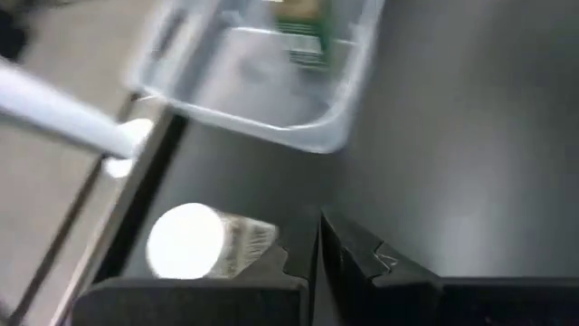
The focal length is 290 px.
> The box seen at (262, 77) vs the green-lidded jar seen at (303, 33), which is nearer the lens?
the green-lidded jar
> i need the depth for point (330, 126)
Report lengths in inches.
~8.5 inches
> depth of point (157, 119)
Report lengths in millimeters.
~315 millimeters
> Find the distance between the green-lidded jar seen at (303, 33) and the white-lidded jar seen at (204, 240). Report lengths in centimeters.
~18.0 centimeters
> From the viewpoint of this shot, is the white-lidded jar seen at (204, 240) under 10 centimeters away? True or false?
false
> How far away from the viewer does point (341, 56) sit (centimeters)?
~29.5 centimeters
